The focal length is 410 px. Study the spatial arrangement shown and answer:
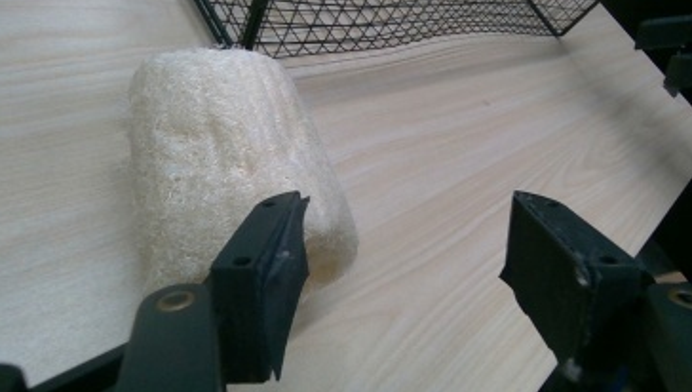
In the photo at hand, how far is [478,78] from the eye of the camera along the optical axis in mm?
310

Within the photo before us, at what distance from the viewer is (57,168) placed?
154 millimetres

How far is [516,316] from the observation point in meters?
0.213

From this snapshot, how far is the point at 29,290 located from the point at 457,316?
168mm

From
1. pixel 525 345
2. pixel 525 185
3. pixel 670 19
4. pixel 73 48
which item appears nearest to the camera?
pixel 73 48

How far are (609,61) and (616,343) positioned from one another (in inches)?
19.43

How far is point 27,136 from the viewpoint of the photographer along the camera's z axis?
155mm

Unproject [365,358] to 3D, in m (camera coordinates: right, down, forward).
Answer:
(0.008, 0.067, 0.168)

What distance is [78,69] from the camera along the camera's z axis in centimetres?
17.5

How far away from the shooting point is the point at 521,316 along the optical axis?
0.703ft

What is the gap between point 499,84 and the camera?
1.049 feet

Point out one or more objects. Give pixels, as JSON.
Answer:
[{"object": "loofah", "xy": [221, 147]}]

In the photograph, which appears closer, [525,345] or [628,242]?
[525,345]

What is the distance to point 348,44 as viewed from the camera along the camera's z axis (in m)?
0.260

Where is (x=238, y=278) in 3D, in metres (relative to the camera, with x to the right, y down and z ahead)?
(-0.017, 0.014, 0.068)

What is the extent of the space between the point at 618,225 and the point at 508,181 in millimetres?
107

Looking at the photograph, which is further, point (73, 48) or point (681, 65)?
point (681, 65)

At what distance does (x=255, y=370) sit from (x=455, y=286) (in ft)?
0.499
